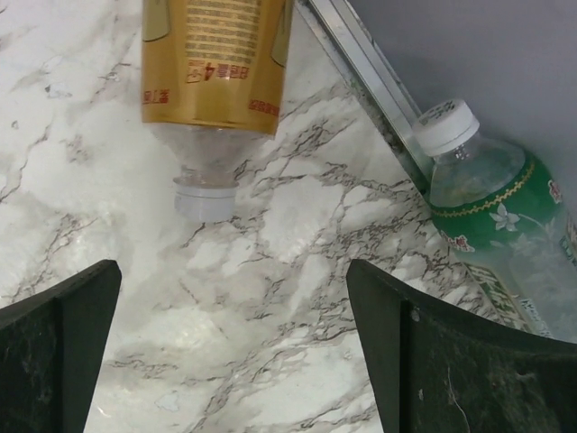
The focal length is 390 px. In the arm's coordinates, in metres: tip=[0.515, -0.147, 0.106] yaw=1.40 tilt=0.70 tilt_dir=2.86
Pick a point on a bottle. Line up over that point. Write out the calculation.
Bottle: at (508, 229)
Spot straight below the gripper: (222, 222)
Gap right in the image ≈ 0.146 m
Gap up in the image ≈ 0.002 m
Image right, in the arm's axes = (cos(yaw), sin(yaw)) = (cos(1.40), sin(1.40)) = (0.170, 0.985)
Image up, in the arm's axes = (-sin(yaw), cos(yaw)) = (-0.985, 0.170)
Move = gap right × image right + gap up × image up = 0.146 × (0.170, 0.985) + 0.002 × (-0.985, 0.170) = (0.023, 0.144) m
New position = tip + move = (0.515, -0.147) + (0.023, 0.144) = (0.538, -0.003) m
Length of the move = √(0.023² + 0.144²) = 0.146 m
Already lined up (within 0.02 m)? 0.146 ≥ 0.02, so no
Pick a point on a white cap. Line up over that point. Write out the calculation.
White cap: at (446, 125)
Spot straight below the gripper: (222, 222)
Gap right in the image ≈ 0.115 m
Gap up in the image ≈ 0.055 m
Image right, in the arm's axes = (cos(yaw), sin(yaw)) = (cos(1.40), sin(1.40)) = (0.170, 0.985)
Image up, in the arm's axes = (-sin(yaw), cos(yaw)) = (-0.985, 0.170)
Move = gap right × image right + gap up × image up = 0.115 × (0.170, 0.985) + 0.055 × (-0.985, 0.170) = (-0.035, 0.123) m
New position = tip + move = (0.515, -0.147) + (-0.035, 0.123) = (0.480, -0.024) m
Length of the move = √((-0.035)² + 0.123²) = 0.128 m
Already lined up (within 0.02 m)? 0.128 ≥ 0.02, so no
